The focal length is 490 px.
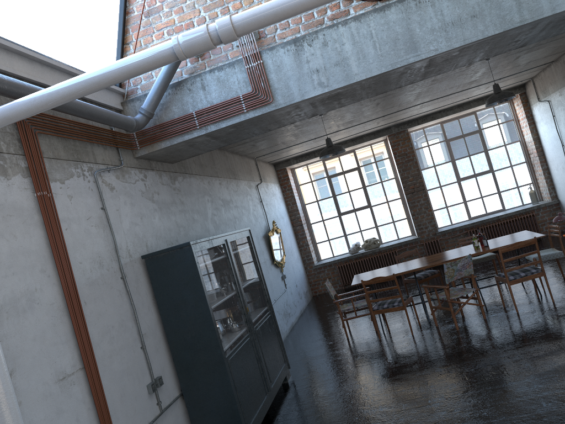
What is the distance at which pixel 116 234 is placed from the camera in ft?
16.0

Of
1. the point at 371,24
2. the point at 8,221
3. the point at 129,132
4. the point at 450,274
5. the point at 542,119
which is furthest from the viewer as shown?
the point at 542,119

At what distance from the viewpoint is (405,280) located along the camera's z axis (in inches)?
372

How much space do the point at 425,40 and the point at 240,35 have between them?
135 inches

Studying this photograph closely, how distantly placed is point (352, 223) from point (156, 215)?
9.18 meters

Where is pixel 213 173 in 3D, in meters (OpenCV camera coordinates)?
(-1.18, -0.66, 8.36)

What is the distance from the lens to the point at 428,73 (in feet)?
19.1

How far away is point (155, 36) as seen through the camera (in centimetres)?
571

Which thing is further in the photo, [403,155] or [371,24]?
[403,155]

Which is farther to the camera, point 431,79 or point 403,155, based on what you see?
point 403,155

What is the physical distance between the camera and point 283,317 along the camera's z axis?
10111 mm

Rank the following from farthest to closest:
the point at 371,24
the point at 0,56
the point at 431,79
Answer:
the point at 431,79
the point at 371,24
the point at 0,56

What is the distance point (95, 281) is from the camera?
14.2 feet

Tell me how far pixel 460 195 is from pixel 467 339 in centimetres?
783

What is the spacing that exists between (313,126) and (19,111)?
25.3ft

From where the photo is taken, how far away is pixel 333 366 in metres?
7.11

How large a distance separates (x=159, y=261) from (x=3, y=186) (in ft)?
6.08

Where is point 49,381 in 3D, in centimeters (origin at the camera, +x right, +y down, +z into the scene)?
(-165, 120, 347)

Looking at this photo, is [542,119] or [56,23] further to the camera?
[542,119]

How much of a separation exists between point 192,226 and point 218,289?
1.54 metres

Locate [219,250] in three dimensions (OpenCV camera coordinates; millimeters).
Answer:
(-758, 464, 5922)

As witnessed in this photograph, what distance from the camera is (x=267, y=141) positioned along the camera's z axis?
32.7 feet

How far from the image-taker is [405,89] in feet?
28.7
